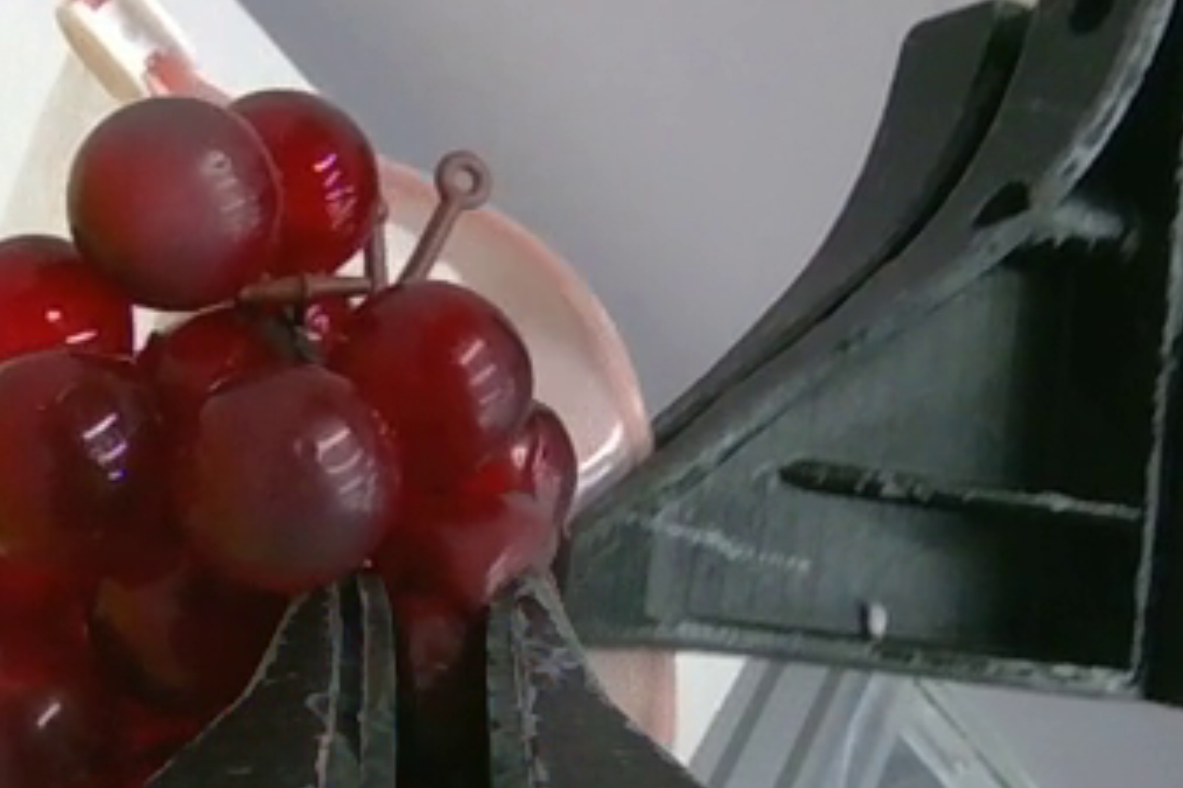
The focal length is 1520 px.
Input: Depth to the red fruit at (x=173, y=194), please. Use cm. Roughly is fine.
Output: 14
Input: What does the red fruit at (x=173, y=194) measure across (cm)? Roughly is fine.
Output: 2
